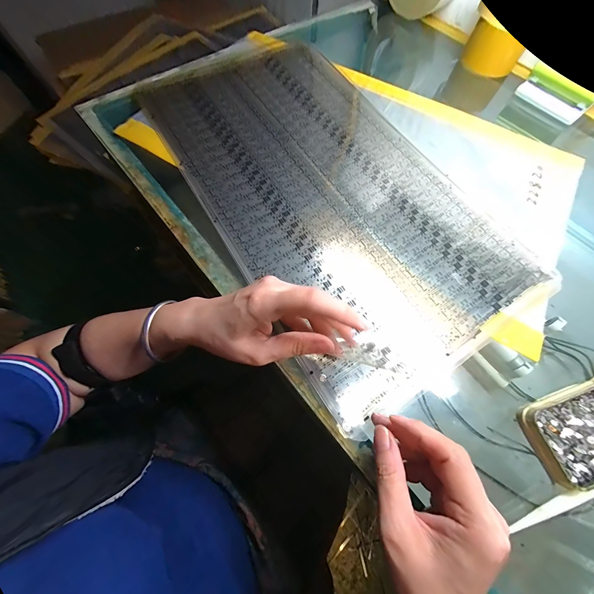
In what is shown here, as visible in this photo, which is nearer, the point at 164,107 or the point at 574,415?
the point at 574,415

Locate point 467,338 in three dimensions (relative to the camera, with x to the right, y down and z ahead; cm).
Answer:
(16.6, 4.0, 24.5)

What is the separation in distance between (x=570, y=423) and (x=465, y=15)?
68.1 cm

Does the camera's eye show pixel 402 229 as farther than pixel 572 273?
No

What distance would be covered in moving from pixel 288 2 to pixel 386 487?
48.54 inches

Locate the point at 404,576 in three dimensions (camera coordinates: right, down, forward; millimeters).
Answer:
(63, 165, 148)

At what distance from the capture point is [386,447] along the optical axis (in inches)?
7.16

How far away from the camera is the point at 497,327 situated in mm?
252

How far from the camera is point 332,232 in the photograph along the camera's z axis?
286mm

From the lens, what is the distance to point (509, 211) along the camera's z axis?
311mm

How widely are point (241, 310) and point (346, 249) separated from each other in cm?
15.0

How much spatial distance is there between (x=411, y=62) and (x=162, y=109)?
55.4cm

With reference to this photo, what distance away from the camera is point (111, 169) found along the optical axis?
0.724m

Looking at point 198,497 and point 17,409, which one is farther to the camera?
point 198,497

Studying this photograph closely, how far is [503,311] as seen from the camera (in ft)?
0.849

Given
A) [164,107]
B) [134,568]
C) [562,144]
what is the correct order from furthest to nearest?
[562,144], [164,107], [134,568]

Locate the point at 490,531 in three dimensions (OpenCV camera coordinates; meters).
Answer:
(0.106, 0.128, 0.137)

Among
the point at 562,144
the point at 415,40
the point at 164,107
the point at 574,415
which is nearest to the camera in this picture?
the point at 574,415

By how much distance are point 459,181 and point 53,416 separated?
0.529m

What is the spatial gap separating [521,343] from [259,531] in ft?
1.266

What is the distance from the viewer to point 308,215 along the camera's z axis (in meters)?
0.294

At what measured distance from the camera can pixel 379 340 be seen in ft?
0.793

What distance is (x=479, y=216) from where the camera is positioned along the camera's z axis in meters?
0.304
